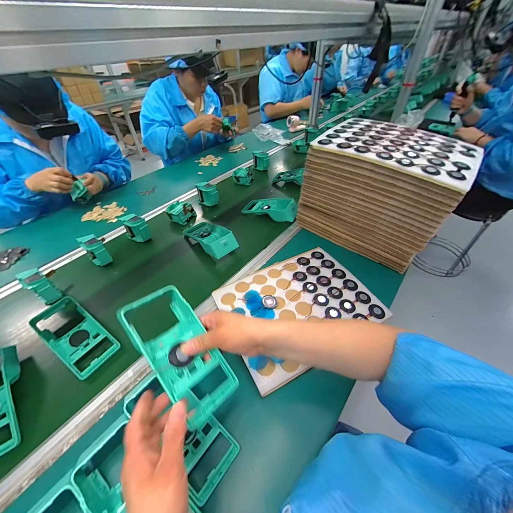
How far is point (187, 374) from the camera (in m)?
0.295
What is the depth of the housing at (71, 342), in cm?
46.6
